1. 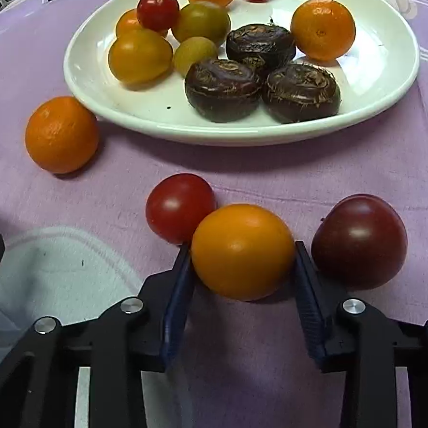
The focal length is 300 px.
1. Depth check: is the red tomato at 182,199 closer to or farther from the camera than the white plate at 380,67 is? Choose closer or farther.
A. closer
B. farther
A
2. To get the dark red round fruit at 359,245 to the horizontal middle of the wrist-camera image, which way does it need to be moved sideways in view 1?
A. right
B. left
B
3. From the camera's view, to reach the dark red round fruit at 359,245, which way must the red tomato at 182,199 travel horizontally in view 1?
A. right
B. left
A
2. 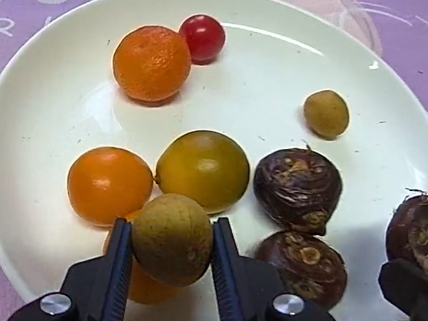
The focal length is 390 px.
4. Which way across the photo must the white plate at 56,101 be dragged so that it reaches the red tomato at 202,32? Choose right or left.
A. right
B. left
A
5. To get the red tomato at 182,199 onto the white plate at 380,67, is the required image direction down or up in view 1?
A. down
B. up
B
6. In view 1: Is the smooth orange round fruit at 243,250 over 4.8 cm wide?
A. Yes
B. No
B
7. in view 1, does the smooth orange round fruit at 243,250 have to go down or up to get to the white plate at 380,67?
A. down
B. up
B
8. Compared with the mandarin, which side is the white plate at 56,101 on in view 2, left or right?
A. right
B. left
B
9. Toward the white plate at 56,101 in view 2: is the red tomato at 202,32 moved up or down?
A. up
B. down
B
